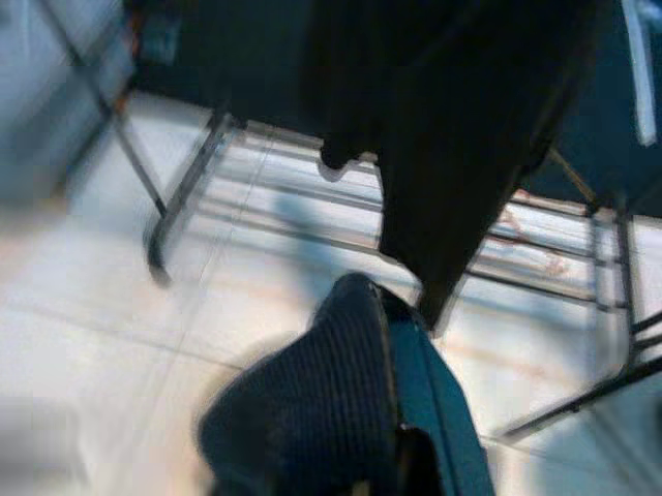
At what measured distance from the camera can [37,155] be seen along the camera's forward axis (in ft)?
2.891

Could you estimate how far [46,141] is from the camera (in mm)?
888

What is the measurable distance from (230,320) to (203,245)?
20.2 cm

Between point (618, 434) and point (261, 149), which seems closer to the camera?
point (618, 434)

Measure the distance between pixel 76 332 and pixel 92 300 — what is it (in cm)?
7.5

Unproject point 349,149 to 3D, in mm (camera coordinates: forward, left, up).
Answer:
(601, -26, 133)

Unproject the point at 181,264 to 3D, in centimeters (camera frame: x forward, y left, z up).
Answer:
(97.2, 35.1, -5.4)

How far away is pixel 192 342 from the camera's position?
894 millimetres

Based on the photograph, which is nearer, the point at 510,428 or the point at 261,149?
the point at 510,428

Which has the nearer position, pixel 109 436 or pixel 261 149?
pixel 109 436

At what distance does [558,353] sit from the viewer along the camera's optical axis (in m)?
0.906

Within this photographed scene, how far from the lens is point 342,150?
0.609m

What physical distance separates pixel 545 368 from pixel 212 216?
84.1 cm

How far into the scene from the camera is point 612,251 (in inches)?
39.45

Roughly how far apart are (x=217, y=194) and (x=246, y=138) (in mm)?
194

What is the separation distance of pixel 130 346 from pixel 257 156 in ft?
1.839

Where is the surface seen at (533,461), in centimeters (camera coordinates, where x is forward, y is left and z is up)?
(81.2, -39.7, -43.4)

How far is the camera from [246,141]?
114.6 cm

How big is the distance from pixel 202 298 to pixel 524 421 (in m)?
0.732

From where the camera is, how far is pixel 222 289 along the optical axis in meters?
0.947

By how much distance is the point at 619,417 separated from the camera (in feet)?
2.693
